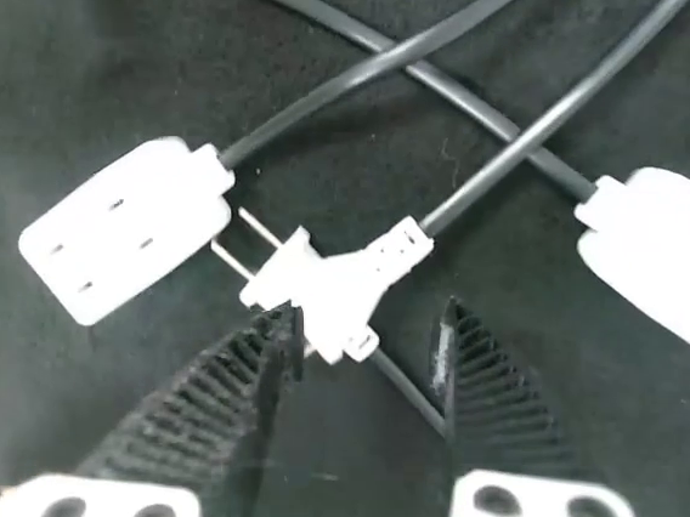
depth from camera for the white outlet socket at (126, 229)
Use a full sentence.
The white outlet socket at (126, 229) appears at a camera distance of 13.9cm.
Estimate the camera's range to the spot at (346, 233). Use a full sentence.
The image puts the spot at (346, 233) at a depth of 15.1cm.
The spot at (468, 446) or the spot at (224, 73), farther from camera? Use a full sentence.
For the spot at (468, 446) versus the spot at (224, 73), the deeper object is the spot at (224, 73).
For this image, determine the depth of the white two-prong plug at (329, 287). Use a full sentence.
Measured from the camera, the white two-prong plug at (329, 287) is 15.0cm away.
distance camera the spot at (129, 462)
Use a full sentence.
The camera is separated from the spot at (129, 462) by 8.6cm.
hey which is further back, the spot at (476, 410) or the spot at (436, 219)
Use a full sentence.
When the spot at (476, 410) and the spot at (436, 219) are compared by camera distance, the farther is the spot at (436, 219).
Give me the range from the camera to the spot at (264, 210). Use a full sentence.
The spot at (264, 210) appears at a camera distance of 15.3cm.
